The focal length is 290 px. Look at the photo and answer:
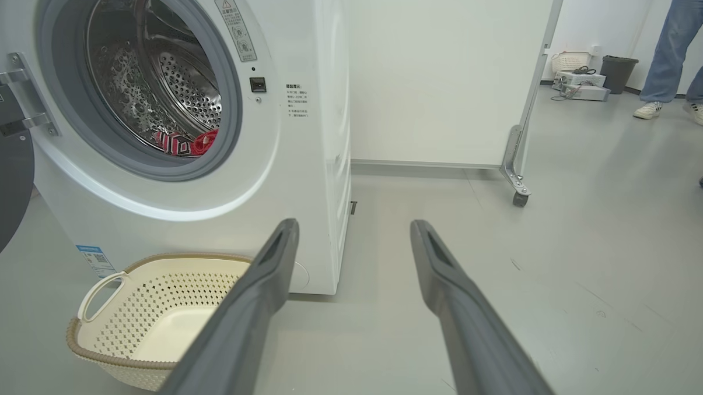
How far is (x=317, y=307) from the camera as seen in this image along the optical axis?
61.4cm

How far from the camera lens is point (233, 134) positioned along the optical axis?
0.439 m

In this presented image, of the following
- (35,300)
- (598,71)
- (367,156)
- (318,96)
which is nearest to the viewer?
(318,96)

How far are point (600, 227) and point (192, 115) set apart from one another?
121.4 centimetres

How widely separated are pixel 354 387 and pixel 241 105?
19.37 inches

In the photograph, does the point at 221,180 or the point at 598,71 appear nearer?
the point at 221,180

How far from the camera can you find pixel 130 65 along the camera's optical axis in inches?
25.73

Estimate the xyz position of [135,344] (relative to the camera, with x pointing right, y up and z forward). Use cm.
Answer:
(-40.9, -28.0, 51.5)

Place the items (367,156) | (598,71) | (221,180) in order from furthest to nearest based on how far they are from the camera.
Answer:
1. (598,71)
2. (367,156)
3. (221,180)

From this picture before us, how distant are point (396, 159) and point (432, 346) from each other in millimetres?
680

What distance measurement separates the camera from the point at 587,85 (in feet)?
7.373

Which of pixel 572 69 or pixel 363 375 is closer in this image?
pixel 363 375

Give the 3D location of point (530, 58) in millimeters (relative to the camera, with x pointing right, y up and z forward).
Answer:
(534, 417, 864)

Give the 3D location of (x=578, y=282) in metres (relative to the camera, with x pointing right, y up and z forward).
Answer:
(0.536, -0.201, 0.679)

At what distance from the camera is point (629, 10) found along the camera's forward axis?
85.44 inches

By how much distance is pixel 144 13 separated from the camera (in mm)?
635

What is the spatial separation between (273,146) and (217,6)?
190mm

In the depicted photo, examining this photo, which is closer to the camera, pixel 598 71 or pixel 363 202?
pixel 363 202

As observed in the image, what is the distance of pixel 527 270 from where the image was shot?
2.345 ft

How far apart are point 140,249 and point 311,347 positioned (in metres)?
0.401

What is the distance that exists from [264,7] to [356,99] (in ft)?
2.139

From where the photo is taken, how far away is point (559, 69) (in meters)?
2.441

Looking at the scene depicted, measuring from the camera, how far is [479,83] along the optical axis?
913 mm
